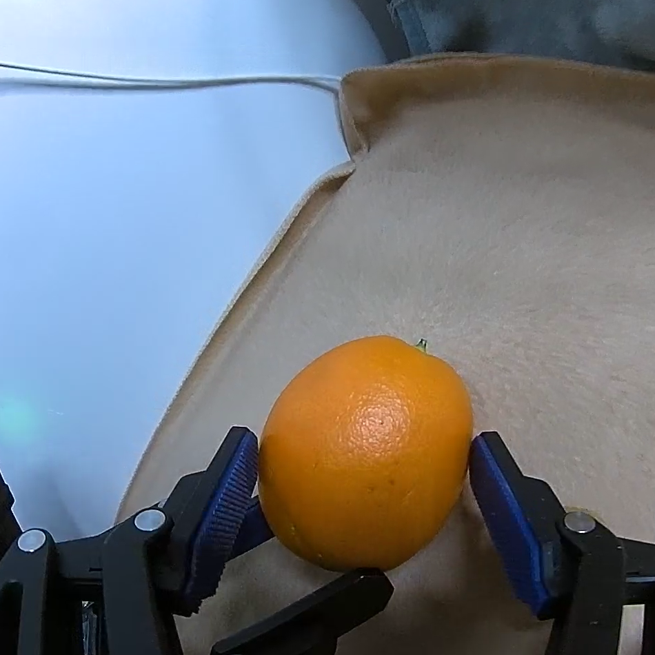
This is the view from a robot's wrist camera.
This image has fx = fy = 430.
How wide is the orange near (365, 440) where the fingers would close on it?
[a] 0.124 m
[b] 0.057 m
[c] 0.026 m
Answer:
b
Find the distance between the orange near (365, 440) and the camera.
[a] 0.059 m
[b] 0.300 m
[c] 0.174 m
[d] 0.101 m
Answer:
d
